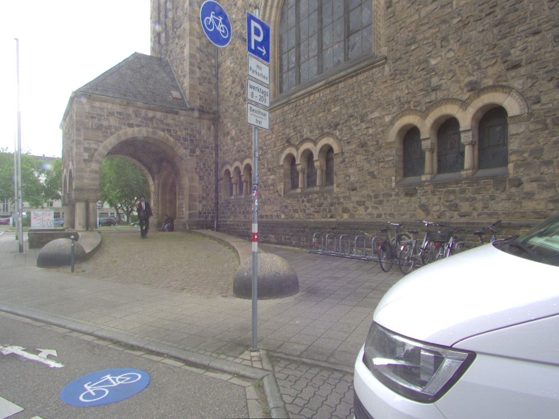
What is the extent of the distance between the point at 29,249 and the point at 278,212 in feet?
33.4

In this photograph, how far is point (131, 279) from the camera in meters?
7.90

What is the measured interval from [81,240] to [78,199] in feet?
11.4

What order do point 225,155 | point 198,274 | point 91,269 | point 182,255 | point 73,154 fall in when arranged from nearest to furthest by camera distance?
1. point 198,274
2. point 91,269
3. point 182,255
4. point 73,154
5. point 225,155

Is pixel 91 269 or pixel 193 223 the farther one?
pixel 193 223

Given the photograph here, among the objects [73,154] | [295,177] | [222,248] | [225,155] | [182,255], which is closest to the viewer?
[182,255]

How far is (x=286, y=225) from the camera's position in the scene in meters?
14.1

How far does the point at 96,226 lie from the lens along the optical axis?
15.5m

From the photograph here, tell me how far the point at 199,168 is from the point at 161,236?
4512 millimetres

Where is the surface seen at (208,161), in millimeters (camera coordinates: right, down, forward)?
(-4001, -2597, 18935)

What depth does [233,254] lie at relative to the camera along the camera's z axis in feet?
36.9

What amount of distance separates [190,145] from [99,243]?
7.85m

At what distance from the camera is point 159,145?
18677 millimetres

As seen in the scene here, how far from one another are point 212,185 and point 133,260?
933 cm

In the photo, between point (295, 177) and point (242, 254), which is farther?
point (295, 177)

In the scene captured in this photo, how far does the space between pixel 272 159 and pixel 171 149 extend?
627cm

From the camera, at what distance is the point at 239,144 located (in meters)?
17.4

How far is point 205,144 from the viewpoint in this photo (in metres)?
18.9

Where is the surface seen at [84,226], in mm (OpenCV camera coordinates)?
(-8956, 730, 15183)

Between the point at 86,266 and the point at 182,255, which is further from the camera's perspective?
the point at 182,255

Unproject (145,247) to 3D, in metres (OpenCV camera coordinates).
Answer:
(-5.11, 1.37, 12.80)

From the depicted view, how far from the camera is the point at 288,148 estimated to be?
14.3 metres

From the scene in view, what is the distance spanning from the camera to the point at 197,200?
1849 cm
